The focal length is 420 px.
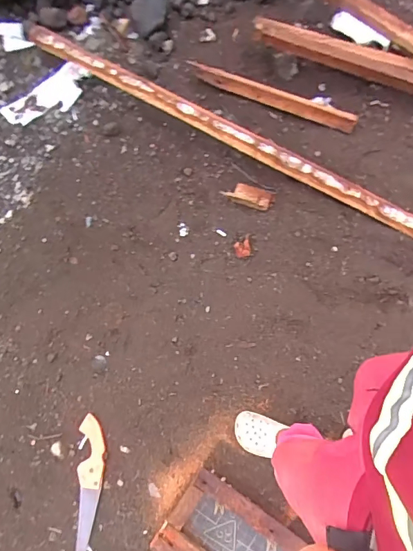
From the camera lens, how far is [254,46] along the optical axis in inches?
62.59

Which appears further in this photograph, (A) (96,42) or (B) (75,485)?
(A) (96,42)

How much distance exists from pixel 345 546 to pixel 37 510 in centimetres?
96.9

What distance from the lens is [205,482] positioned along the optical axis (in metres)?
1.095

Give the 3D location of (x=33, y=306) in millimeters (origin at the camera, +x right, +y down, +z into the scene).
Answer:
(-560, 106, 1314)

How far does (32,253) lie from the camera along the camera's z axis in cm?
137.4

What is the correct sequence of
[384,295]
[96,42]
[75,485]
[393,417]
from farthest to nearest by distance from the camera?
[96,42]
[384,295]
[75,485]
[393,417]

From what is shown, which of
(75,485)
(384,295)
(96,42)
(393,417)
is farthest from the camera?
(96,42)

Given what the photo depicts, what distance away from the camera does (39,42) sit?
5.068 ft

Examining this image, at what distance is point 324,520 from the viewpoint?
0.508 metres

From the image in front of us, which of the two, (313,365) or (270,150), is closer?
(313,365)

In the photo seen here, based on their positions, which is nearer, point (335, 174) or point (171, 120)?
point (335, 174)

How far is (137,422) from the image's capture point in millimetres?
1199

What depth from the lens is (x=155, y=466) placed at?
3.785 ft

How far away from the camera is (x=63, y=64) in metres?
1.532

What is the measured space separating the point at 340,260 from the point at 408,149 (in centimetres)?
47.4

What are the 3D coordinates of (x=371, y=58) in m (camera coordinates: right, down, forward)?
(0.531, -0.693, 1.475)

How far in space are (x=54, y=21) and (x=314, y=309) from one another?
1.359 meters

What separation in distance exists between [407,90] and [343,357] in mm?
902

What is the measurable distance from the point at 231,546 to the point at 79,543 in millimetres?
418

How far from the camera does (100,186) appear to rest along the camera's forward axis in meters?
1.483

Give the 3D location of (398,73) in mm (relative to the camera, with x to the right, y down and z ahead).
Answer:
(612, -639, 1460)

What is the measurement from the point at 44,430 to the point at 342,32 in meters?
1.665
